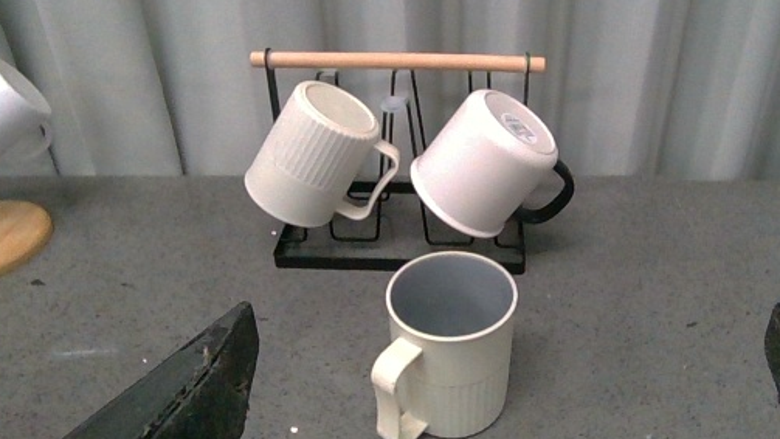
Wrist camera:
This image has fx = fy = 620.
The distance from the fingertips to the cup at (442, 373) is 28.4 centimeters.
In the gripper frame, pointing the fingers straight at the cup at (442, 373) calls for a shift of 1.3 centimeters to the left and 21.5 centimeters down.
